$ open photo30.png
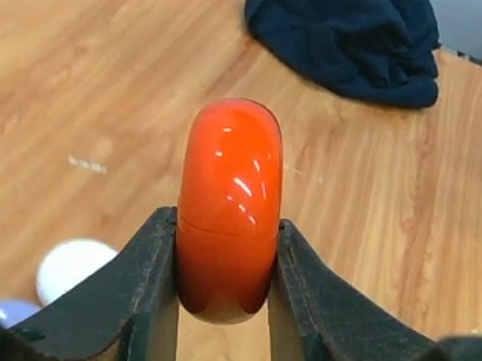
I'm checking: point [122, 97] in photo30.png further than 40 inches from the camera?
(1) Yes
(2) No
(2) No
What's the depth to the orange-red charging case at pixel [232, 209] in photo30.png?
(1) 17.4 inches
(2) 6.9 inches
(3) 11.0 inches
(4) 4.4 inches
(4) 4.4 inches
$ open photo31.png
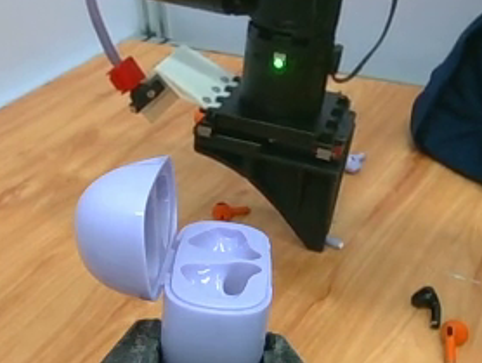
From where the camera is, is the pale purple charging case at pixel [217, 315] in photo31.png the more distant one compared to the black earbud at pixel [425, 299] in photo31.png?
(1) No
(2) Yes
(1) No
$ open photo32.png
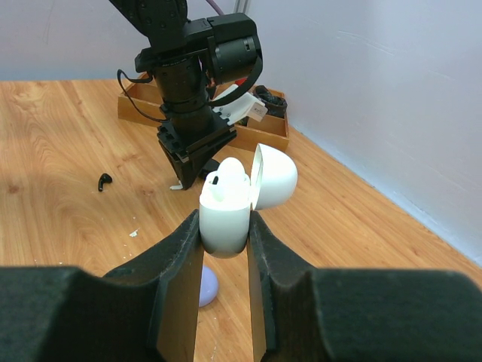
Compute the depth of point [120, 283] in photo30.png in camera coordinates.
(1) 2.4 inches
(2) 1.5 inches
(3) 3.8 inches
(3) 3.8 inches
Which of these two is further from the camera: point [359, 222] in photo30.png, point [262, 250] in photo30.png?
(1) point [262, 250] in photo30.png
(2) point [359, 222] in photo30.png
(2) point [359, 222] in photo30.png
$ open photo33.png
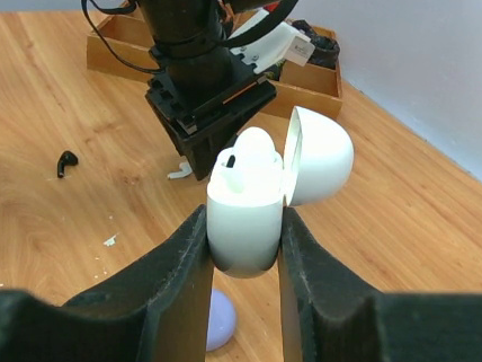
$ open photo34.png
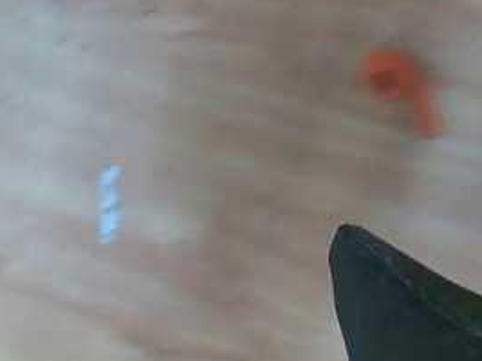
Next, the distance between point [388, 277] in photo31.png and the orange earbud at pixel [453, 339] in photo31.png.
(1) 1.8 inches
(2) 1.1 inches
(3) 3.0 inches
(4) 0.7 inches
(3) 3.0 inches
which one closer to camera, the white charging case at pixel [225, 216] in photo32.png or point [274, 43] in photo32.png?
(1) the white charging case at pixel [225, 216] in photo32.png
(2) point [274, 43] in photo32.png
(1) the white charging case at pixel [225, 216] in photo32.png
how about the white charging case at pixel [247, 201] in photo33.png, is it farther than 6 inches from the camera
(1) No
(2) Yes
(1) No
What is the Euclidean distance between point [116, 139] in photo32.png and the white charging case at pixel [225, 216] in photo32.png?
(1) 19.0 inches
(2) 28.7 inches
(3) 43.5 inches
(1) 19.0 inches
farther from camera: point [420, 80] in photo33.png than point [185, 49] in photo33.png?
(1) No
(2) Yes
(2) Yes
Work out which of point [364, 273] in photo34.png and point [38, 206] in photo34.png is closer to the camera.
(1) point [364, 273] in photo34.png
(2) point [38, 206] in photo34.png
(1) point [364, 273] in photo34.png
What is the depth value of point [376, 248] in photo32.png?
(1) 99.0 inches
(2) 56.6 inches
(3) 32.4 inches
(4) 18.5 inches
(4) 18.5 inches
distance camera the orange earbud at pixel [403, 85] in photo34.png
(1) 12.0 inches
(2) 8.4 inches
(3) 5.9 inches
(2) 8.4 inches
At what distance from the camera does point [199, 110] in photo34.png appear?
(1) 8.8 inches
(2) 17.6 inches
(1) 8.8 inches
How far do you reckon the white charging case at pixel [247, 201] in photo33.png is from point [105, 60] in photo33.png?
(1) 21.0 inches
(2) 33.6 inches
(1) 21.0 inches
